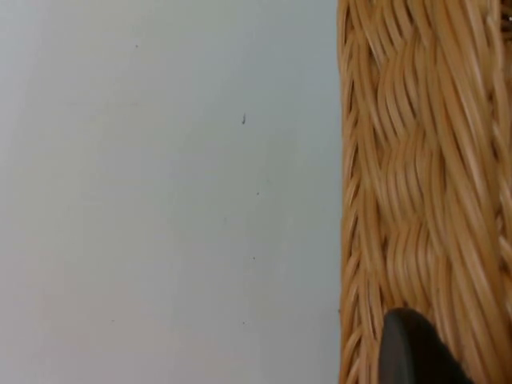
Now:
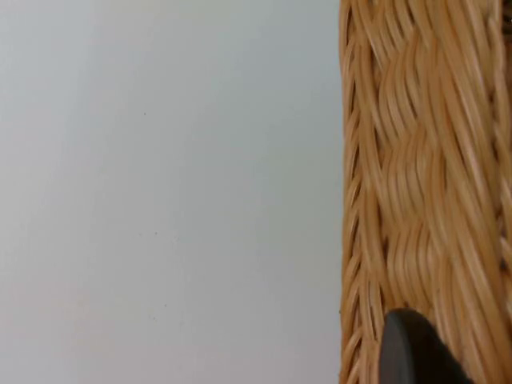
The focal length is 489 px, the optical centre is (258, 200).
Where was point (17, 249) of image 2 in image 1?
out of view
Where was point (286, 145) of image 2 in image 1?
[6, 51]
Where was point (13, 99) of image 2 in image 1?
out of view
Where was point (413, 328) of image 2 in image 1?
on the gripper
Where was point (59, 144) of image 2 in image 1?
out of view
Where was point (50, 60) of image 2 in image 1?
out of view
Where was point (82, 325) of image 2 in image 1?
out of view
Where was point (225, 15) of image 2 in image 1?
out of view
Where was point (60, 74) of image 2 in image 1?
out of view
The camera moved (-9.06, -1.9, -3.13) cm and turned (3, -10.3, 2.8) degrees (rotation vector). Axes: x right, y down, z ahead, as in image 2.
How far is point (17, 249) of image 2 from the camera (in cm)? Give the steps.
Match in image 1: out of view, so can't triangulate
Depth ≈ 21.8 cm
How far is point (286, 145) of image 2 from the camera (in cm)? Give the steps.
Match in image 1: (6, 51)
Lens distortion: small
Corrected for the turn = (6, 51) rotated by (-3, 10.3, -2.8) degrees = (106, 97)
Shift in x = 106 - 286 = -180 px
Pixels from centre = 106 - 258 = -152 px
Depth = (focal length × move right - pixels from centre × move ahead) / shift = (489 × (-9.06) - (-152) × (-3.13)) / (-180) = (-4430.34 - 475.76) / (-180) = -4906.1 / (-180) = 27.3 cm
